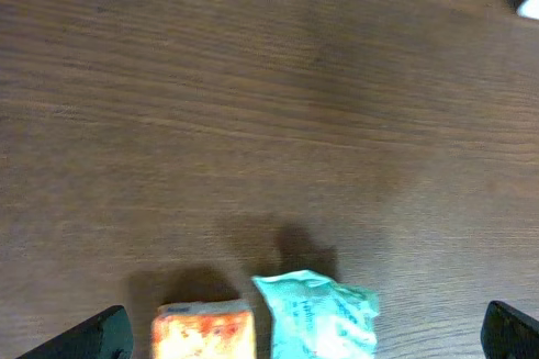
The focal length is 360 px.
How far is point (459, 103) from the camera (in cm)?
26.2
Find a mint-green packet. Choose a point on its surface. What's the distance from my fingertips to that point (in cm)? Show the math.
Where the fingertips would meet: pixel (305, 324), depth ≈ 9.5 cm
Mint-green packet: pixel (324, 311), depth ≈ 19.3 cm
Forward = object depth - fingertip depth = 19.3 - 9.5 = 9.8 cm
Right of the fingertips ≈ 0.9 cm
Down from the fingertips ≈ 2.7 cm
Total distance = sqrt(forward^2 + right^2 + down^2) = sqrt(9.8^2 + 0.9^2 + 2.7^2) = 10.2 cm
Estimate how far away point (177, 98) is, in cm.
20.0
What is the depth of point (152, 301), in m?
0.20
